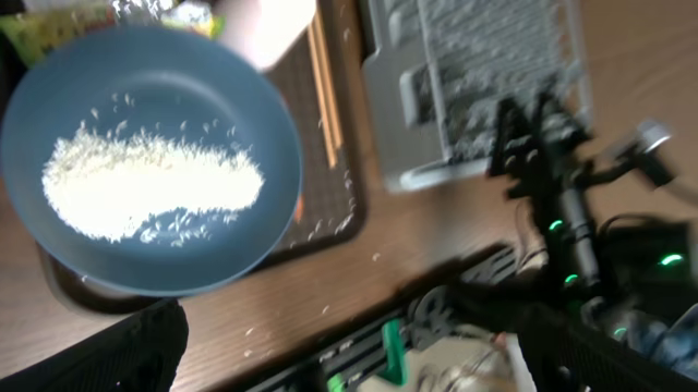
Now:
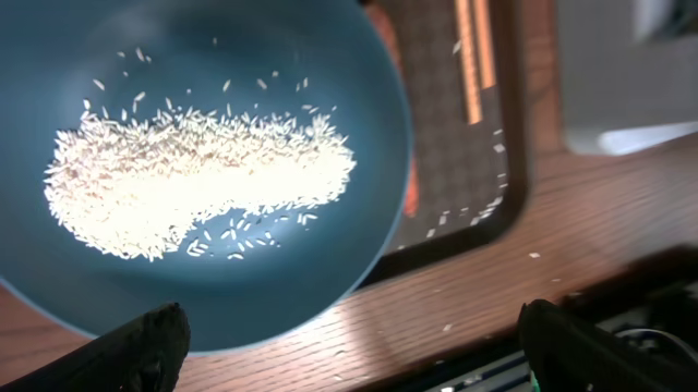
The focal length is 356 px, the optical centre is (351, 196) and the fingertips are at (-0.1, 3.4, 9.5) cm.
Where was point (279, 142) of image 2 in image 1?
[215, 163]
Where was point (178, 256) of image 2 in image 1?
[132, 241]
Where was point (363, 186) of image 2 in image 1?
[269, 198]
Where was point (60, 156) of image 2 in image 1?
[57, 155]
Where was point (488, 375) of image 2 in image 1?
[357, 339]
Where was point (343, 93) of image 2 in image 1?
[258, 137]
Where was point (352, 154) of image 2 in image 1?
[263, 174]
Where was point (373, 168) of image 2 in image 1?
[276, 186]
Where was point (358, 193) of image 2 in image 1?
[265, 203]
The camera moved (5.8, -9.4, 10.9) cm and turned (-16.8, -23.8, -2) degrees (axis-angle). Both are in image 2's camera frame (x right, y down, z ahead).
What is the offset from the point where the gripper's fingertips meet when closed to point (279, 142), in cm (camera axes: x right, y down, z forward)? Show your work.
In image 1: (215, 163)
Lens distortion: small
Corrected for the turn = (215, 163) rotated by (16.8, 23.8, 2) degrees = (369, 54)
Shift in x = 369 - 279 = 90 px
Pixels from centre = 369 - 351 = 18 px
Depth = (focal length · move right - pixels from centre · move ahead) / shift = (356 · 5.8 - 18 · 10.9) / 90 = (2064.8 - 196.2) / 90 = 1868.6 / 90 = 20.8 cm
Right of the camera = (x - centre x) · depth / focal length = (279 - 351) · 20.8 / 356 = -4.2 cm
Down from the camera = (y - centre y) · depth / focal length = (142 - 196) · 20.8 / 356 = -3.2 cm
From the fingertips = (right, down, depth) - fingertips = (-4.2, -3.2, 20.8) - (-0.1, 3.4, 9.5) = (-4.1, -6.6, 11.3) cm
Between the fingers? no
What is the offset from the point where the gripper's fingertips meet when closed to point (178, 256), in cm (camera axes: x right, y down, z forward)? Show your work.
In image 1: (132, 241)
Lens distortion: small
Corrected for the turn = (132, 241) rotated by (16.8, 23.8, 2) degrees = (302, 131)
Shift in y = 131 - 256 = -125 px
Pixels from centre = 131 - 196 = -65 px
Depth = (focal length · move down - pixels from centre · move ahead) / shift = (356 · (-9.4) - (-65) · 10.9) / (-125) = (-3346.4 - (-708.5)) / (-125) = -2637.9 / (-125) = 21.1 cm
Right of the camera ≈ -10.4 cm
Down from the camera ≈ 3.6 cm
From the fingertips = (right, down, depth) - fingertips = (-10.4, 3.6, 21.1) - (-0.1, 3.4, 9.5) = (-10.3, 0.2, 11.6) cm
Between the fingers? no
